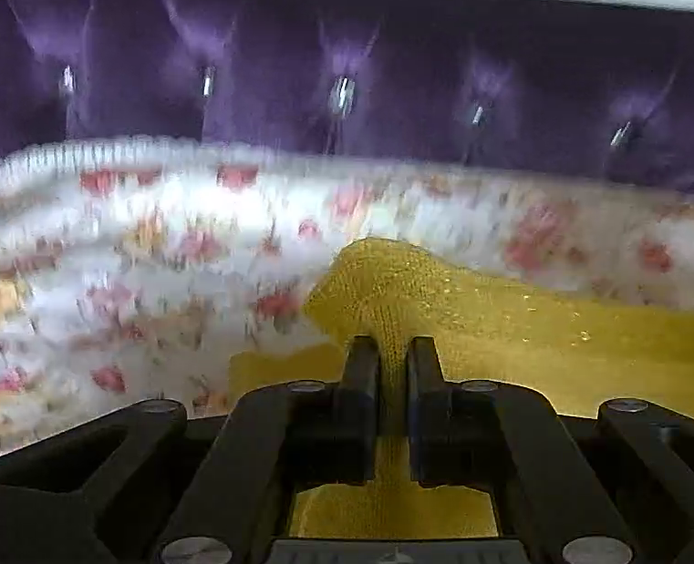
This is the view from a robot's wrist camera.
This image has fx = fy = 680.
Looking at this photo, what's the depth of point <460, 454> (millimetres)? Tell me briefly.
Somewhere near 103mm.
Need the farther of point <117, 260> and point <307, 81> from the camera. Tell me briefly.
I think point <307, 81>.
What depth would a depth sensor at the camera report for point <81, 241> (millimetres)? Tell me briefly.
The depth is 356mm.
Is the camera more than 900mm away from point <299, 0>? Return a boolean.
False
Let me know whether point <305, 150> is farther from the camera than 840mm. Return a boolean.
False
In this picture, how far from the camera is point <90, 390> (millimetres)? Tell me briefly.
It's 270mm away.
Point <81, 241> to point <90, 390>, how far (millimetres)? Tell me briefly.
About 116mm.
